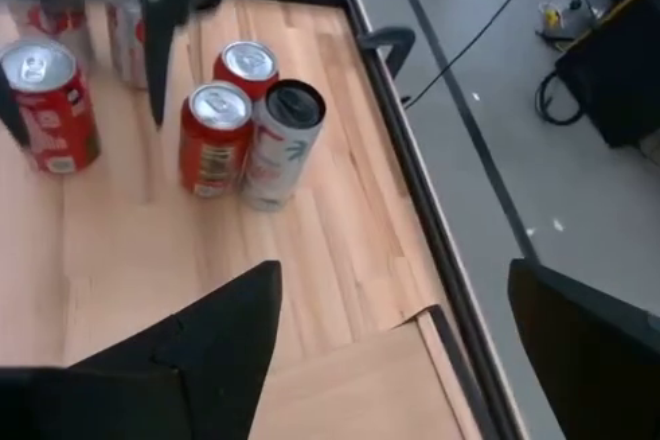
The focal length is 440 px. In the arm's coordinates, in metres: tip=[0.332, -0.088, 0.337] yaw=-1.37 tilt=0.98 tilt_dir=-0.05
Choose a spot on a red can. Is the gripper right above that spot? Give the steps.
Red can: at (42, 67)
Going straight down, the gripper lands at: (235, 423)
Offset right in the picture ≈ -0.202 m
Offset up in the picture ≈ 0.231 m
Picture right, in the arm's axes = (cos(yaw), sin(yaw)) = (cos(-1.37), sin(-1.37)) = (0.199, -0.980)
Picture up, in the arm's axes = (-sin(yaw), cos(yaw)) = (0.980, 0.199)
Move = offset right × picture right + offset up × picture up = -0.202 × (0.199, -0.980) + 0.231 × (0.980, 0.199) = (0.186, 0.244) m
New position = tip + move = (0.332, -0.088) + (0.186, 0.244) = (0.518, 0.156) m
Length of the move = √(0.186² + 0.244²) = 0.307 m
Lined up (within 0.02 m)? 0.307 ≥ 0.02, so no
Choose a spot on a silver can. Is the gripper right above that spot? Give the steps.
Silver can: at (289, 109)
Going straight down, the gripper lands at: (235, 423)
Offset right in the picture ≈ -0.008 m (measured in the arm's xy plane; from this camera angle, the point appears right of the landing spot)
Offset up in the picture ≈ 0.228 m
Picture right, in the arm's axes = (cos(yaw), sin(yaw)) = (cos(-1.37), sin(-1.37)) = (0.199, -0.980)
Picture up, in the arm's axes = (-sin(yaw), cos(yaw)) = (0.980, 0.199)
Move = offset right × picture right + offset up × picture up = -0.008 × (0.199, -0.980) + 0.228 × (0.980, 0.199) = (0.222, 0.053) m
New position = tip + move = (0.332, -0.088) + (0.222, 0.053) = (0.554, -0.035) m
Length of the move = √(0.222² + 0.053²) = 0.228 m
Lined up (within 0.02 m)? 0.228 ≥ 0.02, so no
